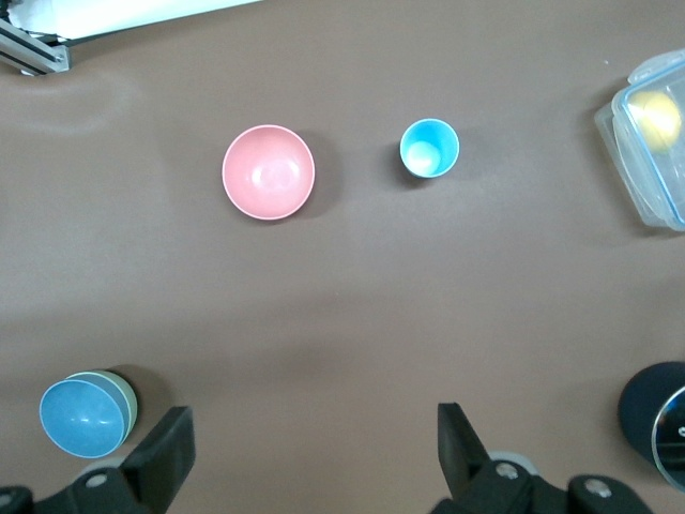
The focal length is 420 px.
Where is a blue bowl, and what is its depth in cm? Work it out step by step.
Pixel: (84, 420)
Endpoints: (40, 411), (126, 425)
Span in pixels = sqrt((126 - 40)^2 + (425 - 411)^2) = 87 px
Actual span: about 13.9 cm
Distance from the camera = focal length * actual span / span in pixels = 420 * 13.9 / 87 = 67.1 cm
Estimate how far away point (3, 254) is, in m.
0.695
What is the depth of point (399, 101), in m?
0.622
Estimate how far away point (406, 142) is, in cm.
59.1
